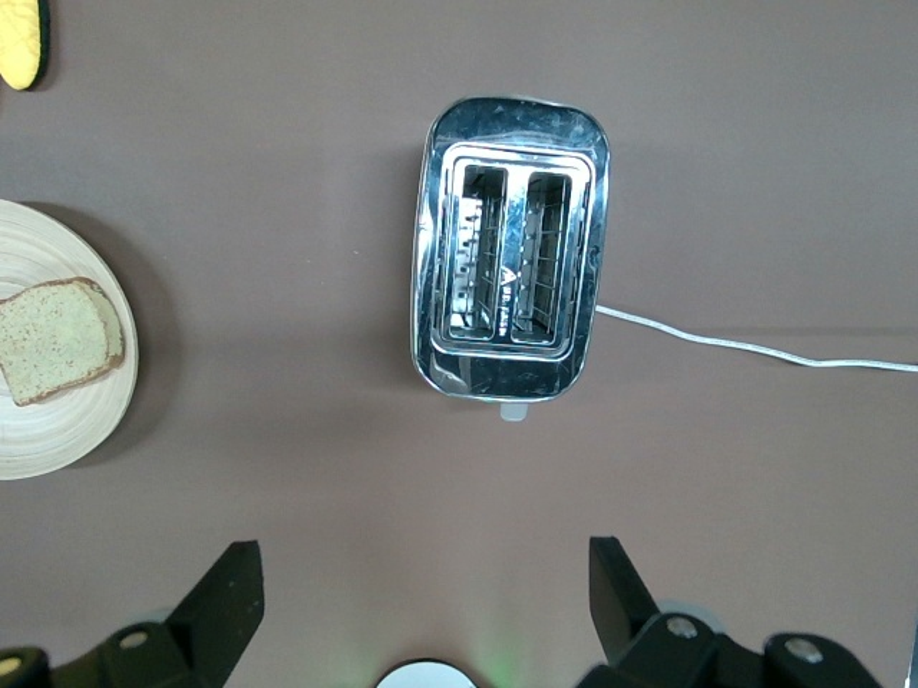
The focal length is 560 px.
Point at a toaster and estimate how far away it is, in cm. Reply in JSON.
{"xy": [509, 264], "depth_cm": 46.3}
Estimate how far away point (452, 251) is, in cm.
45.1
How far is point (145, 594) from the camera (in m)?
0.69
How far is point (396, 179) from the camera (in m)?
0.61
